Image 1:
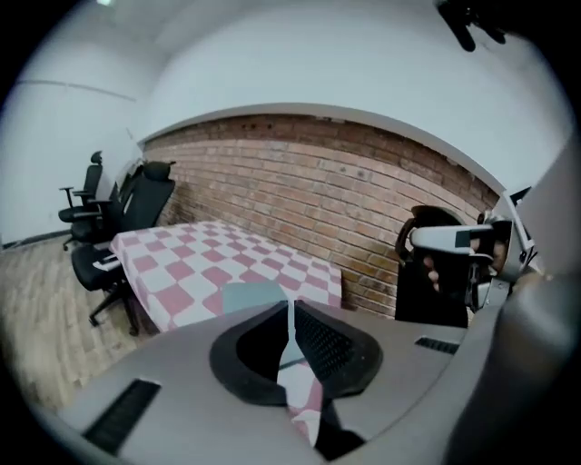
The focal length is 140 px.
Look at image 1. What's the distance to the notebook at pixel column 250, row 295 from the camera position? I'd estimate 32.3 centimeters.
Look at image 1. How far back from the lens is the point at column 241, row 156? It's roughly 75.6 centimeters from the lens.
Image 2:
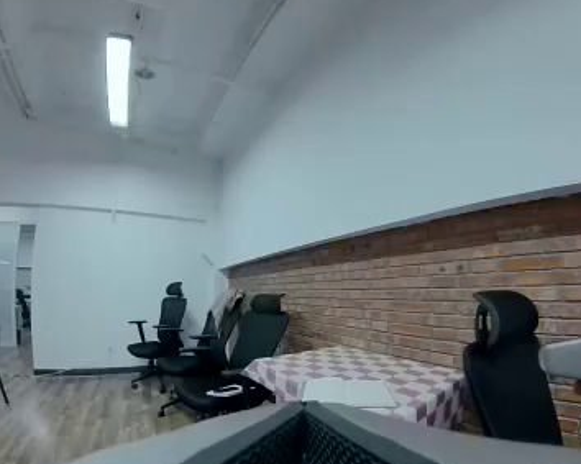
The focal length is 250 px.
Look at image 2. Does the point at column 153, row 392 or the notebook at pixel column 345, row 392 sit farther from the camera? The point at column 153, row 392 is more distant.
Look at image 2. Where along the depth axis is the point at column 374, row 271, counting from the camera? 134.3 centimeters, roughly.
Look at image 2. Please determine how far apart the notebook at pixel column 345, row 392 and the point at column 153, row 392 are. Roughly 242.6 centimeters.
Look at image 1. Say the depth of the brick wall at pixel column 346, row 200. Roughly 60.2 centimeters.
